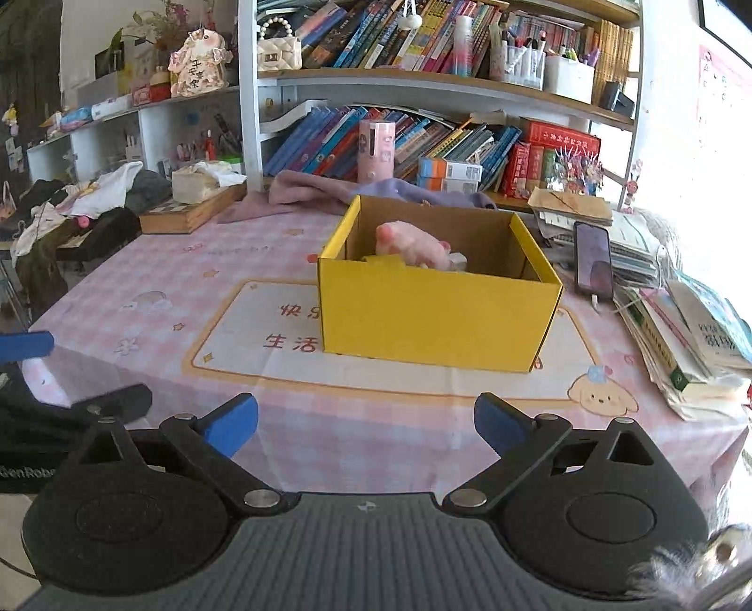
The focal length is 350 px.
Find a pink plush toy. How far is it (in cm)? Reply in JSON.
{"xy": [411, 246], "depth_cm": 44.0}
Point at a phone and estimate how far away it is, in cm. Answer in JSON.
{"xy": [595, 261], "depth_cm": 51.5}
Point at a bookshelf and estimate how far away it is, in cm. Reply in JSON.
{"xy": [423, 80], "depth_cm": 65.2}
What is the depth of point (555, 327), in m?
0.440
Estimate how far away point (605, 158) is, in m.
0.721
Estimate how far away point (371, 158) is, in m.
0.737
